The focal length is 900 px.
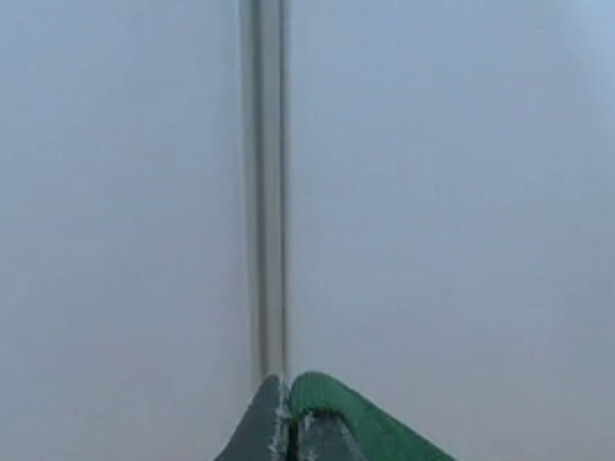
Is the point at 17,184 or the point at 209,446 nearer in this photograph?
the point at 17,184

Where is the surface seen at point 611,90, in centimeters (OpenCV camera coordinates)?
(21.8, -10.0, 64.9)

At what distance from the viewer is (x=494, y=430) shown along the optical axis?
0.83m

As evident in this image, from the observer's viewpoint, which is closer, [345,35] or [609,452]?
[345,35]

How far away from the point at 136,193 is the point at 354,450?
1.678ft

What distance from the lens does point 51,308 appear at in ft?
1.76

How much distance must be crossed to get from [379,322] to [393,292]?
0.04 metres

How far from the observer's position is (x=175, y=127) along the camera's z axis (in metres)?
0.64

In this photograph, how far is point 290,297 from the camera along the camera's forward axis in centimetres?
85.6

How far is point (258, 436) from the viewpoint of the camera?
113mm

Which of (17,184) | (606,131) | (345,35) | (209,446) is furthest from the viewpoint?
(209,446)

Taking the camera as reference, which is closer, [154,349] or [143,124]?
[143,124]

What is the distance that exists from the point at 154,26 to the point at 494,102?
263mm

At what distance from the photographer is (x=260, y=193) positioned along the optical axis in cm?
78.6

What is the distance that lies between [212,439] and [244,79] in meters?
0.32

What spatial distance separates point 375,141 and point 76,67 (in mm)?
293

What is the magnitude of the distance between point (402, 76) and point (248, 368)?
12.80 inches

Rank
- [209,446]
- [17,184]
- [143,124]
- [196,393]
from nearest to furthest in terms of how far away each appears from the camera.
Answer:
1. [17,184]
2. [143,124]
3. [196,393]
4. [209,446]

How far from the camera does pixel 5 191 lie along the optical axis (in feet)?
1.58

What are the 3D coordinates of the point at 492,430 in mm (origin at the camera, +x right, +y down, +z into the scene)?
(174, 189, 836)

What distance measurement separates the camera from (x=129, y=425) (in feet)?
2.16

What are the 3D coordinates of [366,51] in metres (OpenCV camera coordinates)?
(0.045, -0.139, 0.709)

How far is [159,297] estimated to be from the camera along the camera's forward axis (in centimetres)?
66.4
